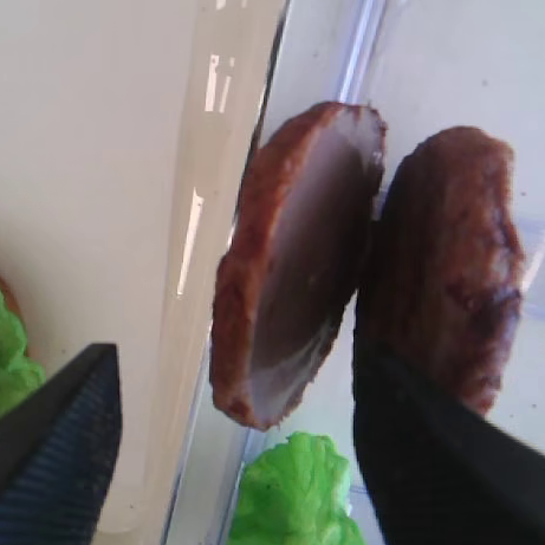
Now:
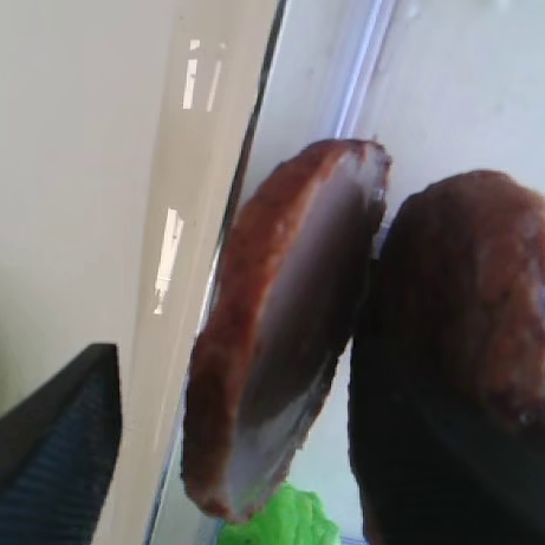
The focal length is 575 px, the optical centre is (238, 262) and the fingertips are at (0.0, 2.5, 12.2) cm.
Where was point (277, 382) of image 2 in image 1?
[289, 308]
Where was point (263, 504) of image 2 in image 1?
[279, 420]
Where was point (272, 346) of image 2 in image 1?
[283, 266]
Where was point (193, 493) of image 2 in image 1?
[220, 396]
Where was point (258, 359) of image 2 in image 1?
[271, 275]
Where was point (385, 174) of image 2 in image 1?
[382, 139]
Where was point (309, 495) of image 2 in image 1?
[321, 438]
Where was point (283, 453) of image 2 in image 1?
[296, 381]
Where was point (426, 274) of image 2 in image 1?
[410, 217]
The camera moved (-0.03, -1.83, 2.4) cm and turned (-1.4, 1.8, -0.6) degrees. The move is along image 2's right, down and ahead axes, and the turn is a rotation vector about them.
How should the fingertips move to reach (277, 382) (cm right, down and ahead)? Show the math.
In image 1: (289, 308)
Lens distortion: small
Corrected for the turn = (289, 308) rotated by (1.4, -1.8, 0.6) degrees = (270, 294)
Parallax in y = 294 - 382 = -88 px
Pixels from centre = 294 - 262 = 32 px
Depth = (focal length * move down - pixels from centre * move ahead) / parallax = (575 * (-1.83) - 32 * 2.4) / (-88) = (-1052.25 - 76.8) / (-88) = -1129.05 / (-88) = 12.8 cm
Right of the camera = (x - centre x) * depth / focal length = (277 - 238) * 12.8 / 575 = 0.9 cm
Down from the camera = (y - centre y) * depth / focal length = (382 - 262) * 12.8 / 575 = 2.7 cm
From the fingertips = (right, down, depth) - fingertips = (0.9, 2.7, 12.8) - (0.0, 2.5, 12.2) = (0.9, 0.2, 0.6) cm
Between the fingers? yes
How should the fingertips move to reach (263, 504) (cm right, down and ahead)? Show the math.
In image 1: (279, 420)
Lens distortion: small
Corrected for the turn = (279, 420) rotated by (1.4, -1.8, 0.6) degrees = (259, 405)
Parallax in y = 405 - 504 = -99 px
Pixels from centre = 405 - 262 = 143 px
Depth = (focal length * move down - pixels from centre * move ahead) / parallax = (575 * (-1.83) - 143 * 2.4) / (-99) = (-1052.25 - 343.2) / (-99) = -1395.45 / (-99) = 14.1 cm
Right of the camera = (x - centre x) * depth / focal length = (263 - 238) * 14.1 / 575 = 0.6 cm
Down from the camera = (y - centre y) * depth / focal length = (504 - 262) * 14.1 / 575 = 5.9 cm
From the fingertips = (right, down, depth) - fingertips = (0.6, 5.9, 14.1) - (0.0, 2.5, 12.2) = (0.6, 3.4, 1.9) cm
Between the fingers? no
